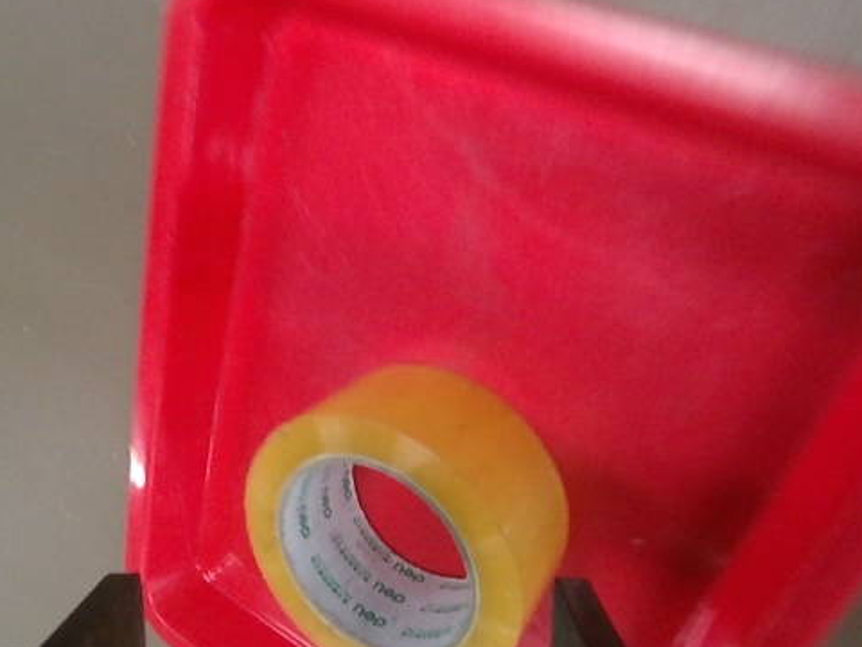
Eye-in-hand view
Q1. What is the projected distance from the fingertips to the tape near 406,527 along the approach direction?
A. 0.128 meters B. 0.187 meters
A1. A. 0.128 meters

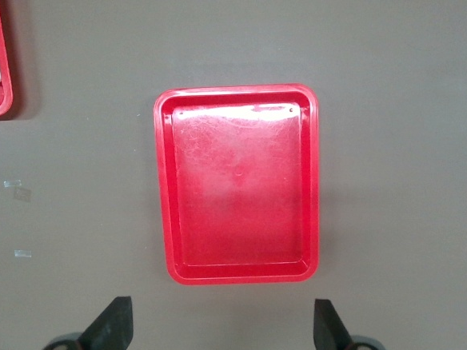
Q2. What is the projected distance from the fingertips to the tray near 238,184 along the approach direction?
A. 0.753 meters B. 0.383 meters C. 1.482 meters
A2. B. 0.383 meters

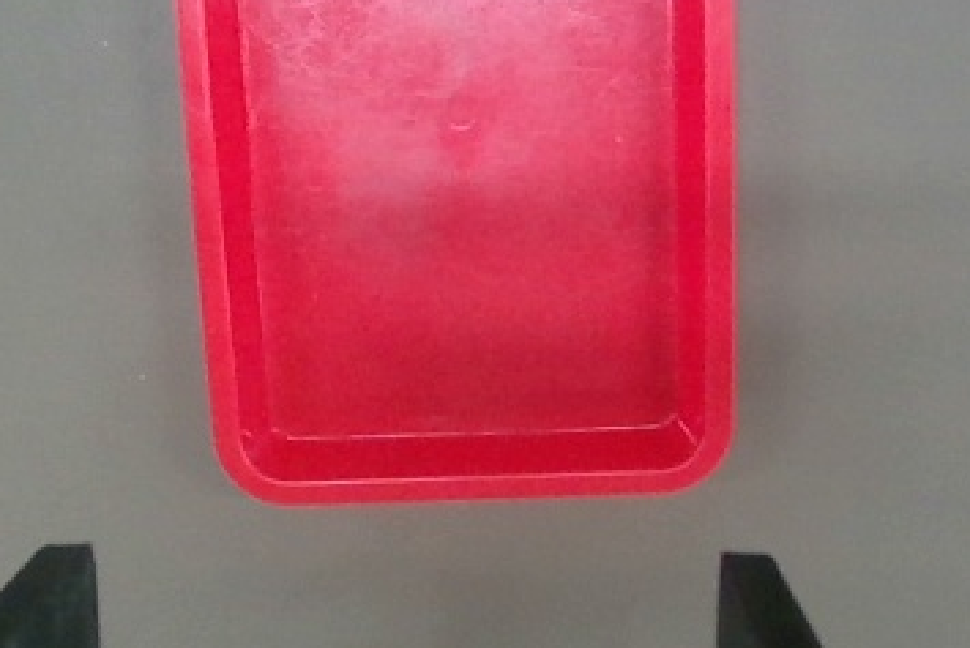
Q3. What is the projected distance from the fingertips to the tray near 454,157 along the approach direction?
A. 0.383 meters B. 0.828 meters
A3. A. 0.383 meters

